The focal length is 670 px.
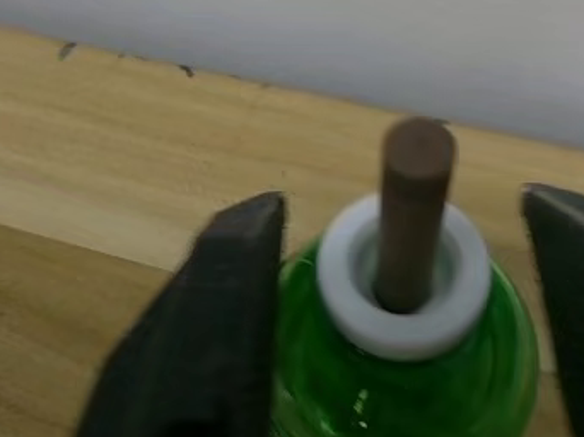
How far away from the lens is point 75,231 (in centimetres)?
15.8

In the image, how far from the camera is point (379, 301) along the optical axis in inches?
3.44

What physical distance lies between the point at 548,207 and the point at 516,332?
2.4 cm

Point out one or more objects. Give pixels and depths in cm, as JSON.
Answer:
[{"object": "green bottle", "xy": [402, 390], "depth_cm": 9.5}]

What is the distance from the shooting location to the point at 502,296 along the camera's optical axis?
0.10 metres

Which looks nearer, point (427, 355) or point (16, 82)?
point (427, 355)

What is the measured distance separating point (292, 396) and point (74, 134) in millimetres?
104

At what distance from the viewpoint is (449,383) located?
0.10m

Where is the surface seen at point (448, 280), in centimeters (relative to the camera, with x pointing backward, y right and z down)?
(-8.9, 2.1, 0.8)

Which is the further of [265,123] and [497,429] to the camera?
[265,123]

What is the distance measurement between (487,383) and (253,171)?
3.34 inches

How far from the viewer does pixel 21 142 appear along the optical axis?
174 mm

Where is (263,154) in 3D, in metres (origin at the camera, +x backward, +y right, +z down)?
(-0.168, -0.007, -0.016)

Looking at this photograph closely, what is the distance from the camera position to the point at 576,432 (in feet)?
0.26

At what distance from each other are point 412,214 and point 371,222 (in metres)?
0.02

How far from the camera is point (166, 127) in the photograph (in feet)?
0.57

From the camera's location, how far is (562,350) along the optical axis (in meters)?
0.08

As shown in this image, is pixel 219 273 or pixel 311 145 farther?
pixel 311 145
